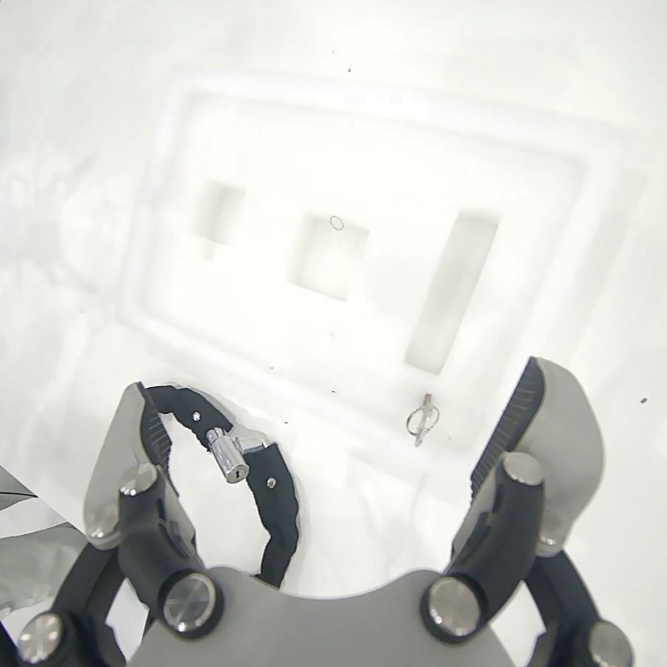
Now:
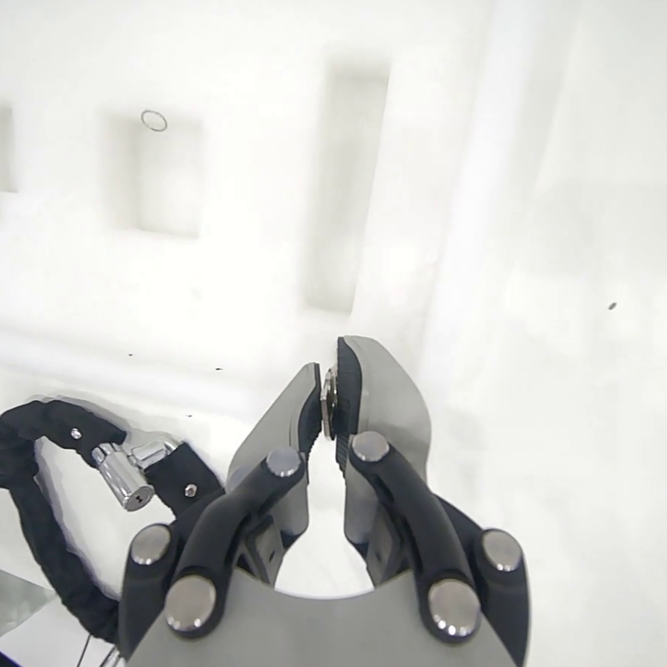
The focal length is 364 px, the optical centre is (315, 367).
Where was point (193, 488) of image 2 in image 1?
[273, 481]
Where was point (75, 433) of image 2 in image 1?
[196, 415]
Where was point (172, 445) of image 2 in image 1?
[265, 443]
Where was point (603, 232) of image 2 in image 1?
[640, 341]
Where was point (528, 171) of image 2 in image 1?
[585, 289]
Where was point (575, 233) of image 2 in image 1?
[618, 338]
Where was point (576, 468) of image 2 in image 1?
[605, 532]
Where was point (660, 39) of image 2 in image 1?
out of view
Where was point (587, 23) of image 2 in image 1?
[639, 197]
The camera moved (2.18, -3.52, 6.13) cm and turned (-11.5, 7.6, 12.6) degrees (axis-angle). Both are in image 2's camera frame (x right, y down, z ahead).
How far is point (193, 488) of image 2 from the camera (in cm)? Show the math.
In image 1: (273, 481)
Lens distortion: small
Corrected for the turn = (273, 481) rotated by (11.5, -7.6, -12.6) degrees = (244, 418)
Disparity in y = 418 - 488 = -70 px
Pixels from centre = 418 - 367 = 51 px
Depth = (focal length * move down - pixels from centre * move ahead) / disparity = (364 * (-3.52) - 51 * 6.13) / (-70) = (-1281.28 - 312.63) / (-70) = -1593.91 / (-70) = 22.8 cm
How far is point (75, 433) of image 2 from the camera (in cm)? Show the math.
In image 1: (196, 415)
Lens distortion: too large to triangulate
Depth by eye ≈ 22.4 cm
